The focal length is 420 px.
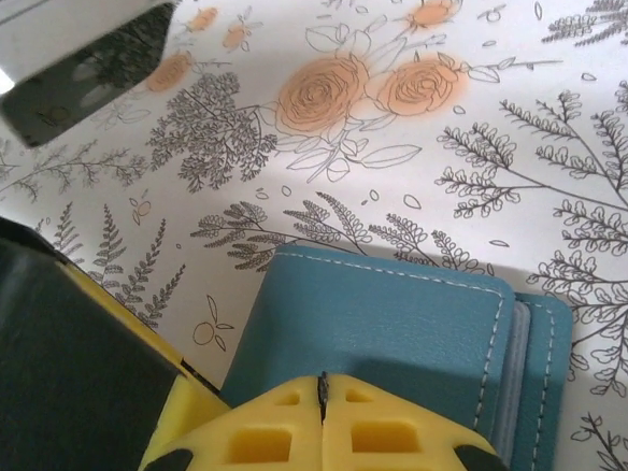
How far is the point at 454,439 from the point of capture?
0.06 meters

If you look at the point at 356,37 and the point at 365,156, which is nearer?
the point at 365,156

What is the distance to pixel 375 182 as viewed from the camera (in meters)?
0.14

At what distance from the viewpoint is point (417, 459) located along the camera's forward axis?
0.06 m

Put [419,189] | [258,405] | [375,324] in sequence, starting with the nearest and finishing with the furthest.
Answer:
[258,405] → [375,324] → [419,189]

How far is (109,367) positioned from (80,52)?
0.06m

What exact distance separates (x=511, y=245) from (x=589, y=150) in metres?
0.04

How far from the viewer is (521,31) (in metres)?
0.14

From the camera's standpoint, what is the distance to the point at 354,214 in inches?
5.45

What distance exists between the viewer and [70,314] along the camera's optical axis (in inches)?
2.75

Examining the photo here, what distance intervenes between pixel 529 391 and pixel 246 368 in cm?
7.0

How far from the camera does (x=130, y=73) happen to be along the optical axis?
0.332 feet

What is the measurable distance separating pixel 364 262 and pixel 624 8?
118 mm

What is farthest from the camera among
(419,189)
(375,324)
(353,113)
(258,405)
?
(353,113)

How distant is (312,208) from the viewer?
147 mm

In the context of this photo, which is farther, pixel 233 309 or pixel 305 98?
pixel 305 98

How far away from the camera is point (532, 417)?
0.09 meters

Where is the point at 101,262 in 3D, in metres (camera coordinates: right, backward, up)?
(-0.092, -0.182, -0.012)

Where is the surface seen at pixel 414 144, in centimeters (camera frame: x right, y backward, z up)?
(3.4, -14.1, 3.1)

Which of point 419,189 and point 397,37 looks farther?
point 397,37

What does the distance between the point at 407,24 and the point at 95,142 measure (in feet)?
0.57

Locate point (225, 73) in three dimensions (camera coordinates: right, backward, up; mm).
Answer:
(-44, -208, 80)

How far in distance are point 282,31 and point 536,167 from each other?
140mm
